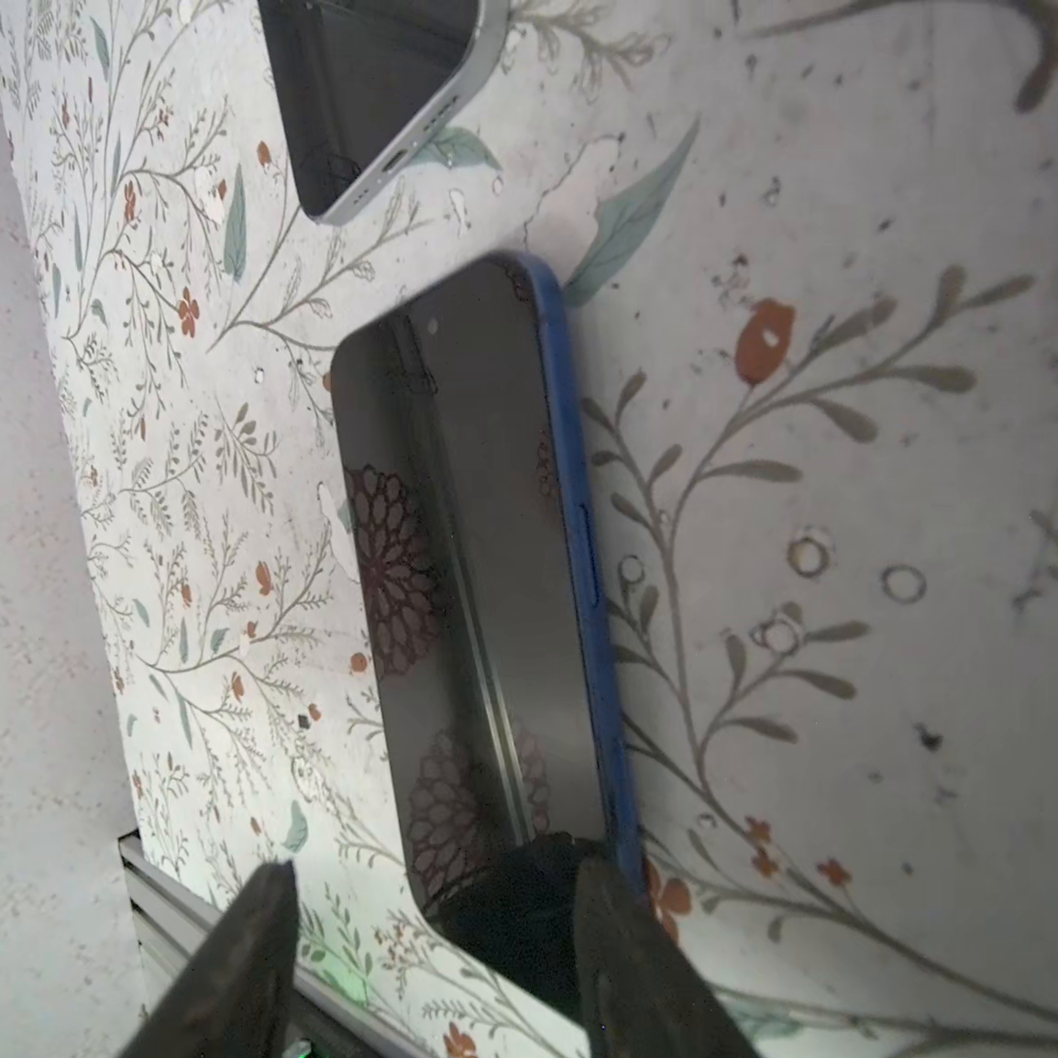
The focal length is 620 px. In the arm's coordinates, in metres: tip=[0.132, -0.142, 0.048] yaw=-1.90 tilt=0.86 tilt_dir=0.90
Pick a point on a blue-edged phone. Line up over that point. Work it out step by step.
Blue-edged phone: pixel (453, 387)
Spot straight below the gripper: (587, 792)
Gap right in the image ≈ -0.038 m
Gap up in the image ≈ 0.073 m
Image right, in the arm's axes = (cos(yaw), sin(yaw)) = (cos(-1.90), sin(-1.90)) = (-0.323, -0.946)
Image up, in the arm's axes = (-sin(yaw), cos(yaw)) = (0.946, -0.323)
Move = gap right × image right + gap up × image up = -0.038 × (-0.323, -0.946) + 0.073 × (0.946, -0.323) = (0.081, 0.012) m
Goal = tip + move = (0.132, -0.142) + (0.081, 0.012) = (0.213, -0.130) m
Distance to move = √(0.081² + 0.012²) = 0.082 m
Lined up already (within 0.02 m)? 0.082 ≥ 0.02, so no
